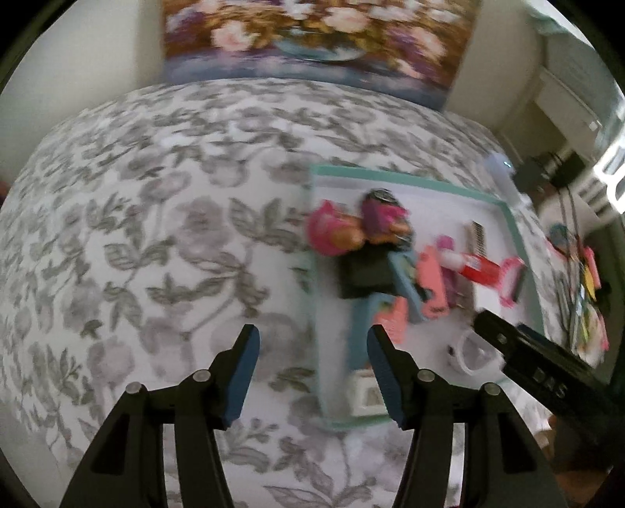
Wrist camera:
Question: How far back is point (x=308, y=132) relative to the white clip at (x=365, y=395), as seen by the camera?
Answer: 5.3 inches

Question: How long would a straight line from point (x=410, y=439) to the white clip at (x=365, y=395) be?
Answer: 3.3 inches

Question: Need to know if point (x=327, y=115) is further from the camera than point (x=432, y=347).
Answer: yes

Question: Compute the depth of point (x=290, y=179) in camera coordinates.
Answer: 9.8 inches

